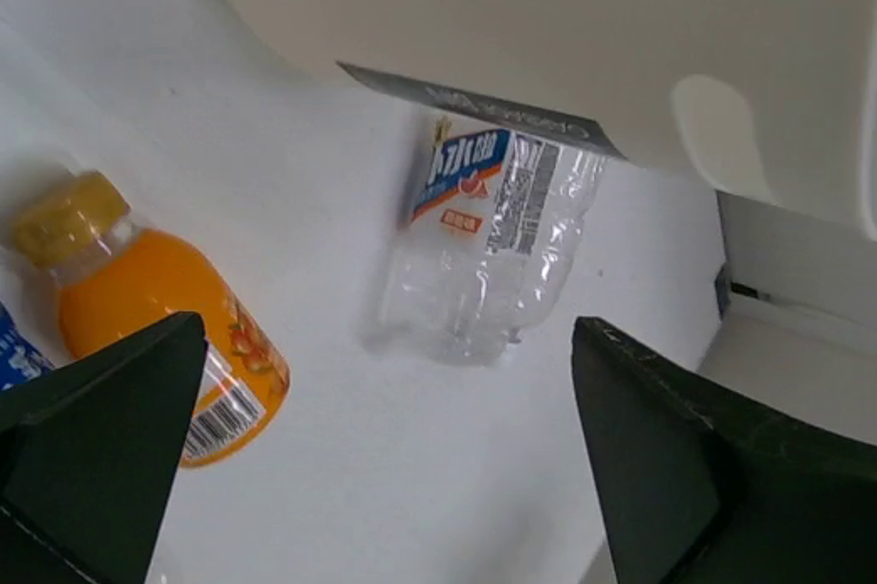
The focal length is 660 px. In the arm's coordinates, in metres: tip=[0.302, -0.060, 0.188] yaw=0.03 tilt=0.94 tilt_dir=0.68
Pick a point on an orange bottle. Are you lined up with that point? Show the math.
Orange bottle: pixel (123, 275)
Spot straight below the gripper: (114, 205)
Gap right in the image ≈ -0.005 m
Gap up in the image ≈ -0.023 m
Image right, in the arm's axes = (cos(yaw), sin(yaw)) = (cos(0.03), sin(0.03)) = (1.000, 0.030)
Image up, in the arm's axes = (-sin(yaw), cos(yaw)) = (-0.030, 1.000)
Move = gap right × image right + gap up × image up = -0.005 × (1.000, 0.030) + (-0.023) × (-0.030, 1.000) = (-0.004, -0.023) m
Target = tip + move = (0.302, -0.060) + (-0.004, -0.023) = (0.298, -0.083) m
Distance to move = √((-0.004)² + (-0.023)²) = 0.023 m
Lined up (within 0.02 m)? 0.023 ≥ 0.02, so no
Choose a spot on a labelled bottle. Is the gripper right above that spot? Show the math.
Labelled bottle: pixel (485, 244)
Spot straight below the gripper: (114, 205)
Gap right in the image ≈ 0.186 m
Gap up in the image ≈ -0.059 m
Image right, in the arm's axes = (cos(yaw), sin(yaw)) = (cos(0.03), sin(0.03)) = (1.000, 0.030)
Image up, in the arm's axes = (-sin(yaw), cos(yaw)) = (-0.030, 1.000)
Move = gap right × image right + gap up × image up = 0.186 × (1.000, 0.030) + (-0.059) × (-0.030, 1.000) = (0.188, -0.053) m
Target = tip + move = (0.302, -0.060) + (0.188, -0.053) = (0.490, -0.113) m
Distance to move = √(0.188² + (-0.053)²) = 0.195 m
Lined up (within 0.02 m)? 0.195 ≥ 0.02, so no
